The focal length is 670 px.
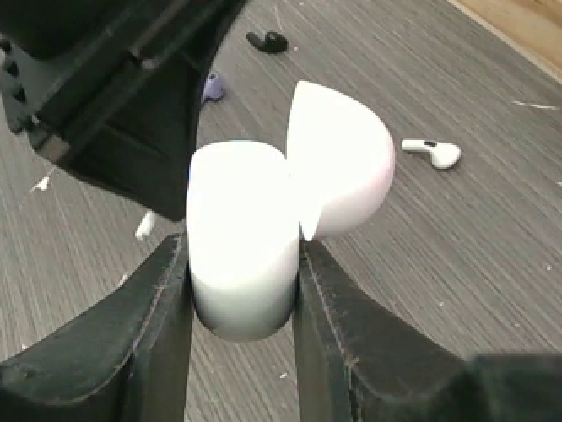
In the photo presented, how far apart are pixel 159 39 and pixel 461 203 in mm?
187

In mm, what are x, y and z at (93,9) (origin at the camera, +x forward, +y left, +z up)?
(209, 61, 65)

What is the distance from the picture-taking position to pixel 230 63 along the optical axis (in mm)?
447

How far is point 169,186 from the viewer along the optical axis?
0.286m

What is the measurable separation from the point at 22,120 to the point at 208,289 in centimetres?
13.3

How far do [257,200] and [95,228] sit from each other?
26.3cm

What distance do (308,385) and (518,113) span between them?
0.316 metres

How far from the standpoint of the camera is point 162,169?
27.8cm

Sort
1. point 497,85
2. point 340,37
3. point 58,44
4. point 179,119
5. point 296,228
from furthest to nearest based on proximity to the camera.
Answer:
point 340,37, point 497,85, point 179,119, point 58,44, point 296,228

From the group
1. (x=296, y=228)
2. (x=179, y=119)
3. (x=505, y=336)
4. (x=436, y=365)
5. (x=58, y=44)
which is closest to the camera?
(x=436, y=365)

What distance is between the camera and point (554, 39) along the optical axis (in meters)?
0.377

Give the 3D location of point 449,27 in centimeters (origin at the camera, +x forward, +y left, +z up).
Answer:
(43.9, -11.2, 12.2)

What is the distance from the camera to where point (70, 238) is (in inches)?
14.20

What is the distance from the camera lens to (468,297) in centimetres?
30.5

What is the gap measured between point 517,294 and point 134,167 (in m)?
0.178

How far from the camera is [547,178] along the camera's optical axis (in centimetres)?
34.4

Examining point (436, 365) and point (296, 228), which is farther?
point (296, 228)

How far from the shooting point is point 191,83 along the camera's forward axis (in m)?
0.251

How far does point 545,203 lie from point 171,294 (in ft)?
0.884

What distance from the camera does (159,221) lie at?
36.0 centimetres

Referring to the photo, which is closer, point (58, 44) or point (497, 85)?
point (58, 44)

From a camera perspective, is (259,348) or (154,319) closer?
(154,319)

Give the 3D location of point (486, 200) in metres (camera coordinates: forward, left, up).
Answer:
(0.340, -0.104, 0.006)
